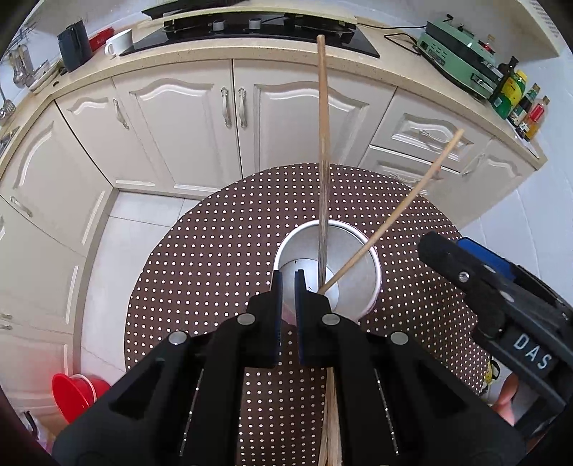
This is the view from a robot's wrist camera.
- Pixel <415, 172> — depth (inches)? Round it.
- 27 inches
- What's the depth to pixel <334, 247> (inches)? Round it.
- 7 inches
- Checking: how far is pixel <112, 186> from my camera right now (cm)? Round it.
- 95 centimeters
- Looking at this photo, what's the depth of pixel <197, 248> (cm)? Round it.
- 26 centimeters
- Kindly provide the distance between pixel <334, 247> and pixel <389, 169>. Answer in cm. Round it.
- 64 centimeters
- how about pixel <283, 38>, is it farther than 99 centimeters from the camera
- no
